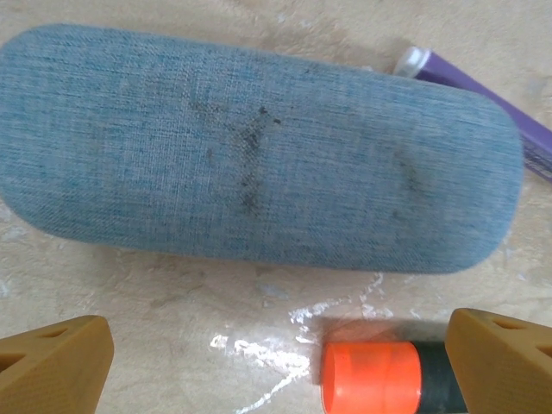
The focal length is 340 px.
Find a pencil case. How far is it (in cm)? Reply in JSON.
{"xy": [260, 147], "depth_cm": 8.9}
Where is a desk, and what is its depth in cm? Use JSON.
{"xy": [173, 302], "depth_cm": 12.2}
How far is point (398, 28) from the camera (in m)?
0.126
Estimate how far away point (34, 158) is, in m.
0.082
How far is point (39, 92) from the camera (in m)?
0.081
